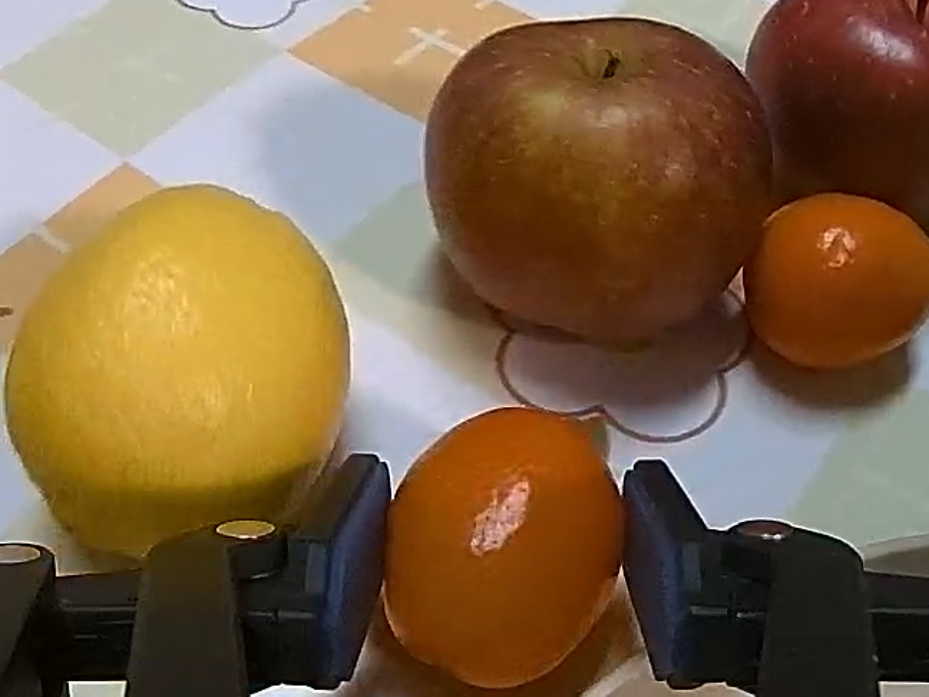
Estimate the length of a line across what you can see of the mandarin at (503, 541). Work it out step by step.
Physical span ≈ 4.2 cm
Edge pixels: (487, 690), (519, 408)
Apparent span = sqrt((519 - 487)^2 + (690 - 408)^2) = 284 px
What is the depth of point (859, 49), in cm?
21.2
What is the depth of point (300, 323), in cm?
16.2
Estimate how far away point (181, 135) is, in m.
0.25
